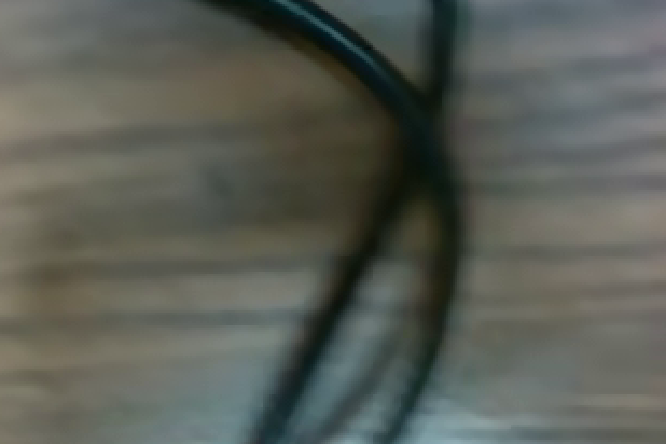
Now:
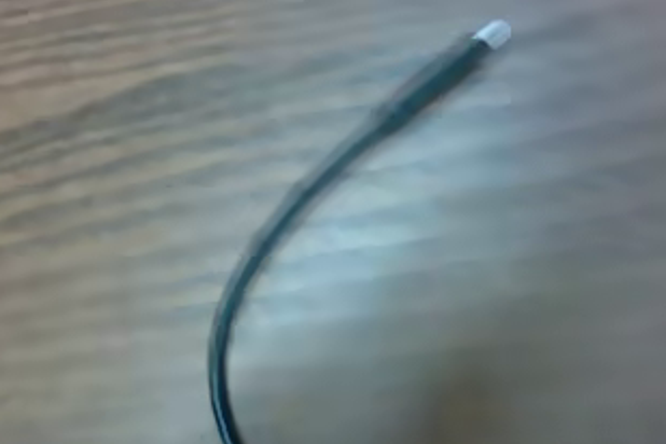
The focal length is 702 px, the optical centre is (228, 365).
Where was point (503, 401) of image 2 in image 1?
out of view
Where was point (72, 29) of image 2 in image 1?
out of view
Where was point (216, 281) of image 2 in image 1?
out of view
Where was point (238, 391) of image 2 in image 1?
out of view
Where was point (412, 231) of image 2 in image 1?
out of view
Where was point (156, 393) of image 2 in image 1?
out of view
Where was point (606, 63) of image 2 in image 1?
out of view
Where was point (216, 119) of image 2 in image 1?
out of view
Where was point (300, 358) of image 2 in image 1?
out of view
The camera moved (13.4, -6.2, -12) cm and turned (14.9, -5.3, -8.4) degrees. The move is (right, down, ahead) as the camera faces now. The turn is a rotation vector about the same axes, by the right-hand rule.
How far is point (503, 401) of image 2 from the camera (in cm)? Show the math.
Match in image 1: out of view, so can't triangulate
Estimated depth: about 18.4 cm
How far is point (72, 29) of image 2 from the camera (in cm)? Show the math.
Match in image 1: out of view, so can't triangulate
Estimated depth: about 20.3 cm
